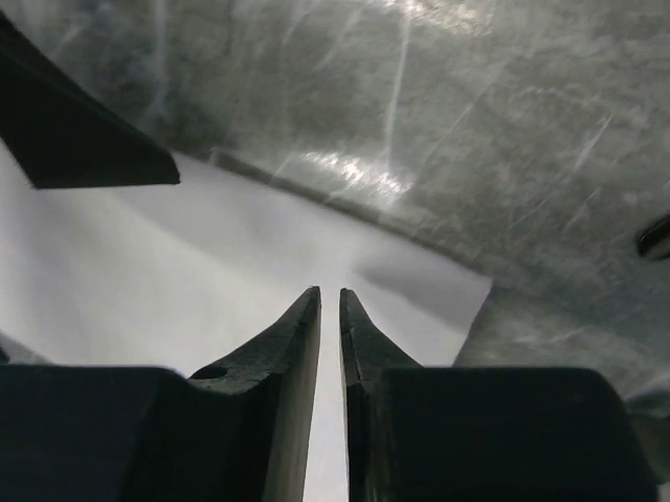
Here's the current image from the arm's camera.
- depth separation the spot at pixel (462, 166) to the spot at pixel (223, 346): 4.0 in
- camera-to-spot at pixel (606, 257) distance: 5.4 in
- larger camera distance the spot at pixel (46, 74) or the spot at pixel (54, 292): the spot at pixel (54, 292)
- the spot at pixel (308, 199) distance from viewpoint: 7.0 in
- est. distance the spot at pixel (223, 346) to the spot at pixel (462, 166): 7.0 in
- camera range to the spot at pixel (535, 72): 4.9 in
